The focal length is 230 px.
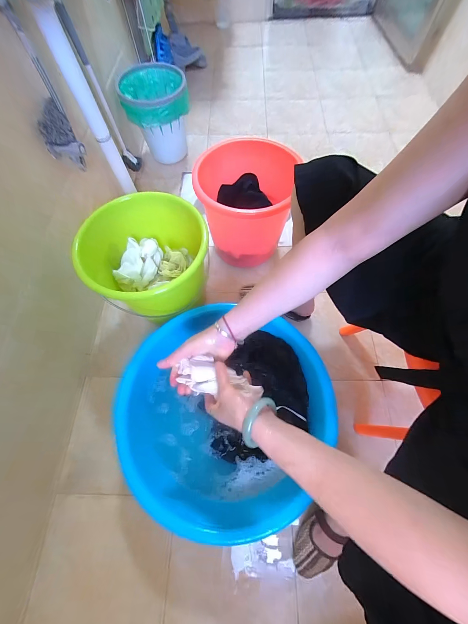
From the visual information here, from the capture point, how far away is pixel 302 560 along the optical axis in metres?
0.53

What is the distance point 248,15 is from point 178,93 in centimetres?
135.7

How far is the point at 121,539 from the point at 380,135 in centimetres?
188.0

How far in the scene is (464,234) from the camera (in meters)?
0.23

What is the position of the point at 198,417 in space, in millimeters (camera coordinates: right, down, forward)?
(-93, 274, 607)

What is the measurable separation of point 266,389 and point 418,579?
41.1 cm

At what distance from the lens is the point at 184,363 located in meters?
0.41

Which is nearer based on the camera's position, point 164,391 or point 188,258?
point 164,391

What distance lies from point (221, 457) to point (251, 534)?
0.16 m

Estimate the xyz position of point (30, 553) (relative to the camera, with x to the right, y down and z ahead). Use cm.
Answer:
(-48.3, 57.1, 55.4)

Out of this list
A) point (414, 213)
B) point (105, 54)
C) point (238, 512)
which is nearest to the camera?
point (414, 213)

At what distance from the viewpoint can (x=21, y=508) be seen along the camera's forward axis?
0.58 m

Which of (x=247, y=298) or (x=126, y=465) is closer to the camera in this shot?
(x=247, y=298)

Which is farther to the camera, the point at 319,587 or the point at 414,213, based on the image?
the point at 319,587

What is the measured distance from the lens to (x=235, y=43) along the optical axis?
57.85 inches

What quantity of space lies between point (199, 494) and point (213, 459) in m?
0.07

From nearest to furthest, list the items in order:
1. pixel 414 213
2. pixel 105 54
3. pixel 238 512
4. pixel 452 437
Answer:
1. pixel 414 213
2. pixel 452 437
3. pixel 238 512
4. pixel 105 54

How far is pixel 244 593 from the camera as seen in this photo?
21.24 inches

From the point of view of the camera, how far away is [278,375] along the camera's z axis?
597mm

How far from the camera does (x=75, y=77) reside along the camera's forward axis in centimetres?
60.5

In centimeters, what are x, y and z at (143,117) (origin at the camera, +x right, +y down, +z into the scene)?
(-33.6, -72.1, 86.7)

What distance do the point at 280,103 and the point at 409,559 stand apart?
1.75 metres

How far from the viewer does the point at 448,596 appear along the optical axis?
16.5 centimetres
